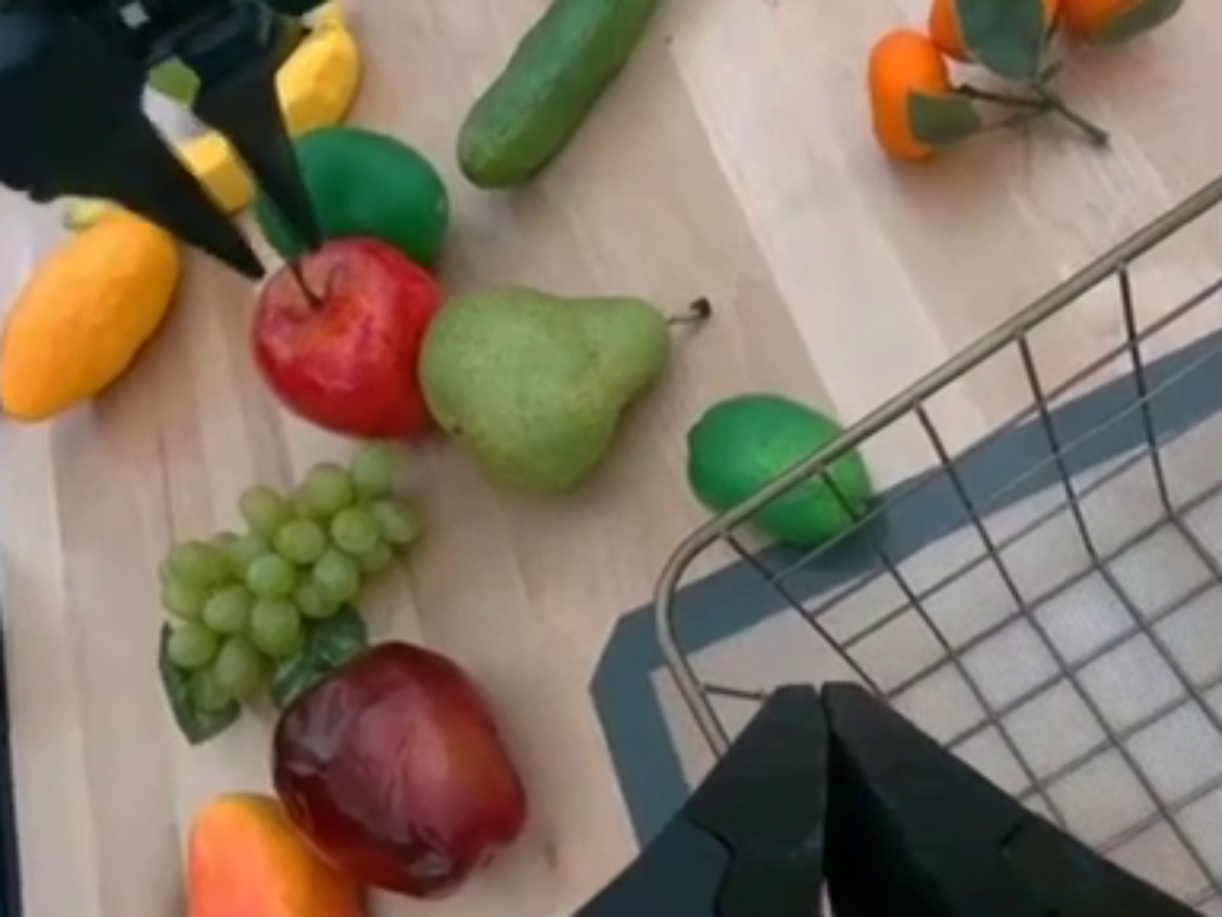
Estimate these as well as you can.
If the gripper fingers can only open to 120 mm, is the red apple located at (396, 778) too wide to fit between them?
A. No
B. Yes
A
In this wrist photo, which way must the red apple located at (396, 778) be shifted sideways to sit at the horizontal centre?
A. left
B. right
B
